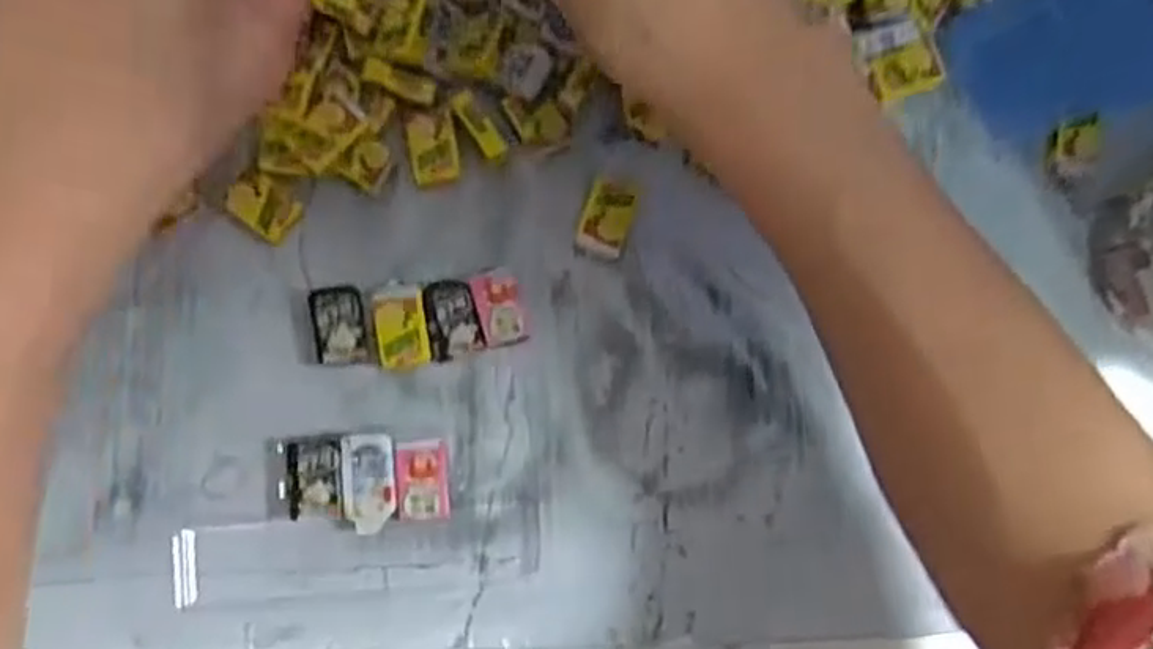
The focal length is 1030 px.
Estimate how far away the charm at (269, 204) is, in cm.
34.6
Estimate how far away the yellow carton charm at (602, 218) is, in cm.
35.9
